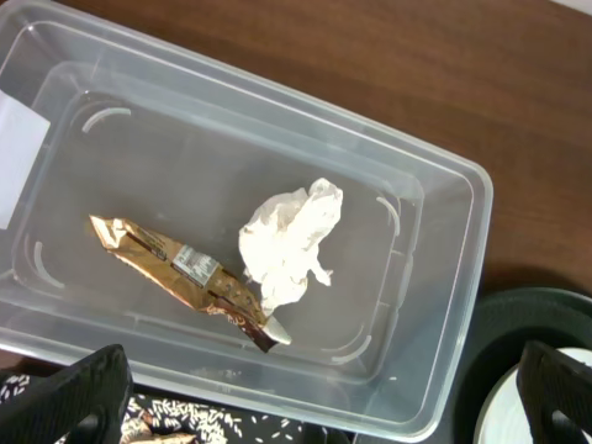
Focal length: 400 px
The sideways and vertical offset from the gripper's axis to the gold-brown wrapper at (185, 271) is 11 cm left and 9 cm down.
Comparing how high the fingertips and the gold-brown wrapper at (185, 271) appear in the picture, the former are lower.
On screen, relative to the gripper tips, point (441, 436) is lower.
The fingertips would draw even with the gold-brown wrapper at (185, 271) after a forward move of 18 cm.
